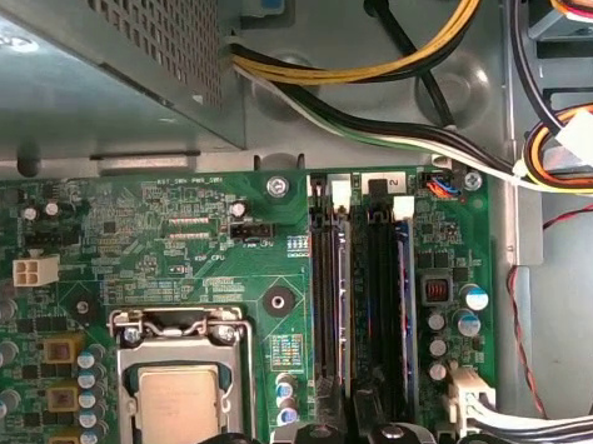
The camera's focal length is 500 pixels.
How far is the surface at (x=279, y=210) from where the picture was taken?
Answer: Approximately 18.7 centimeters
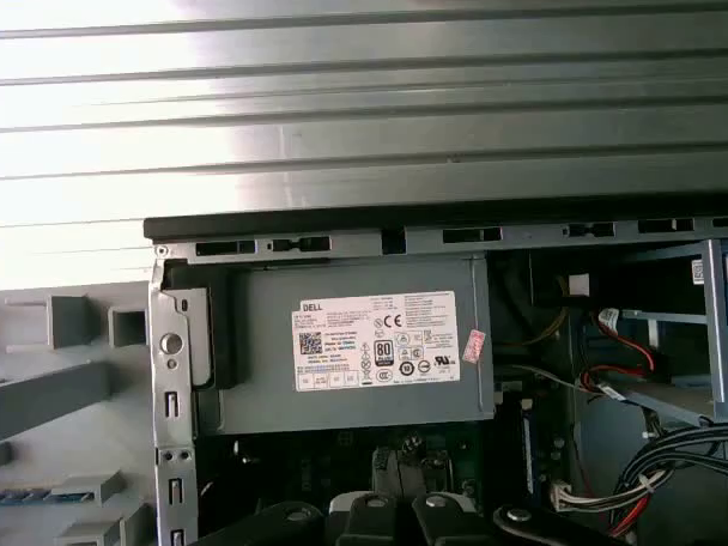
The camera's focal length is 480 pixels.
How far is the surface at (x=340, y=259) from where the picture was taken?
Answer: Approximately 22.0 centimeters
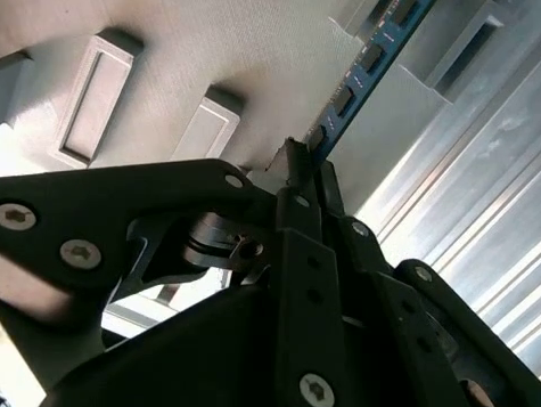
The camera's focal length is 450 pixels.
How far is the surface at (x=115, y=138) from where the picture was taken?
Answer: Approximately 20.3 centimeters
